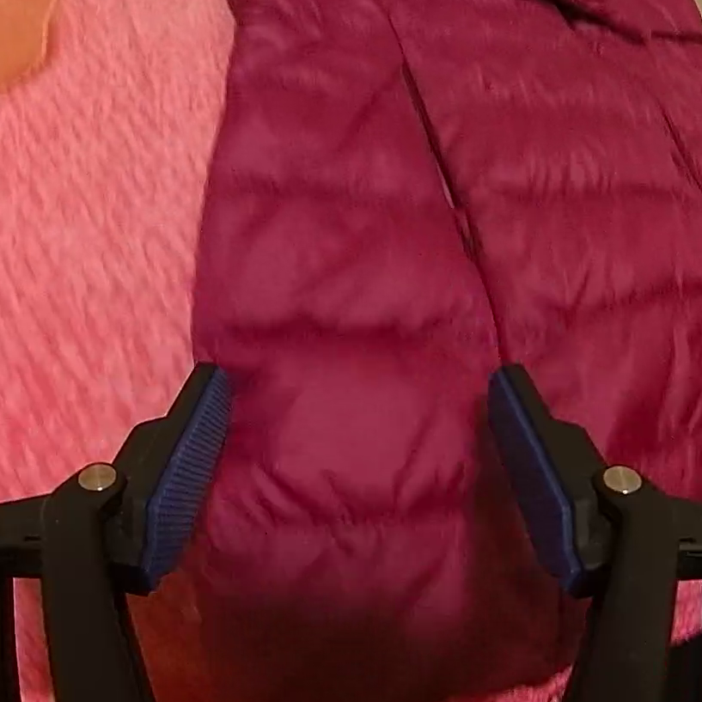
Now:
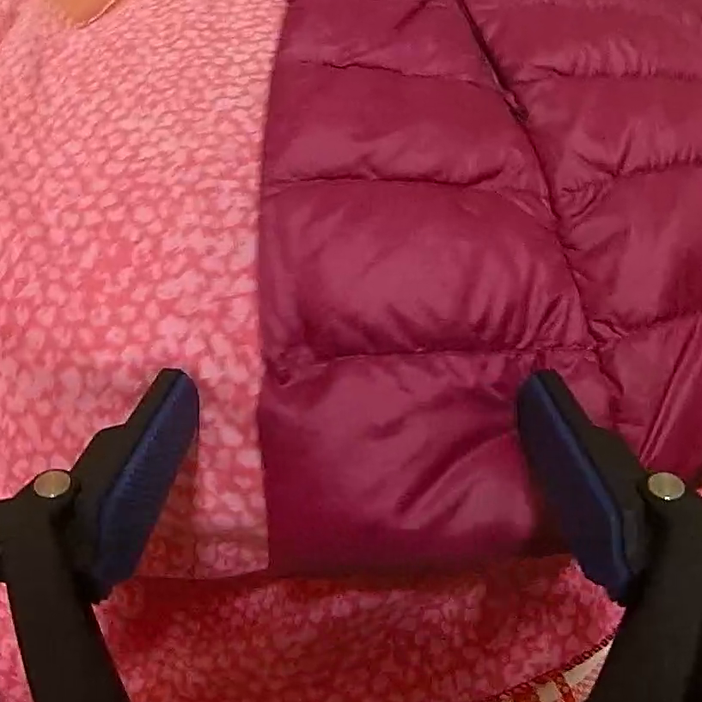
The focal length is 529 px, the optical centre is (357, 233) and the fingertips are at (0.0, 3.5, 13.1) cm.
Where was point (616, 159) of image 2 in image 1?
[570, 295]
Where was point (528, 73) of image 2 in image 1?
[484, 189]
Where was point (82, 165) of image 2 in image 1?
out of view
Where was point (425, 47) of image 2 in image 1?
[375, 160]
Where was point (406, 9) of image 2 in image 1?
[357, 105]
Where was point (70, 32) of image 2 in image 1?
out of view
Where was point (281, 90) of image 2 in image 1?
[216, 209]
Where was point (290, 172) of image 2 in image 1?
[222, 322]
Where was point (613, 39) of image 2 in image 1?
[573, 142]
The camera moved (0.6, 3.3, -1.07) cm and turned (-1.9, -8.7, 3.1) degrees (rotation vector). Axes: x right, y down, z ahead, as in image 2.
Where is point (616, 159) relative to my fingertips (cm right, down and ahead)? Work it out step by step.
Same point in image 1: (570, 295)
Lens distortion: too large to triangulate
Estimated depth ≈ 15.1 cm
Right of the camera ≈ 8.2 cm
Down from the camera ≈ -2.3 cm
From the fingertips = (right, down, depth) - fingertips = (8.2, -2.3, 15.1) - (0.0, 3.5, 13.1) = (8.2, -5.8, 2.0) cm
Would closing now pinch that exact spot? no
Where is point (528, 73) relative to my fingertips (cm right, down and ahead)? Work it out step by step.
Same point in image 1: (484, 189)
Lens distortion: too large to triangulate
Estimated depth ≈ 17.0 cm
Right of the camera ≈ 5.9 cm
Down from the camera ≈ -5.5 cm
From the fingertips = (right, down, depth) - fingertips = (5.9, -5.5, 17.0) - (0.0, 3.5, 13.1) = (5.9, -9.0, 3.9) cm
Would closing now pinch that exact spot? no
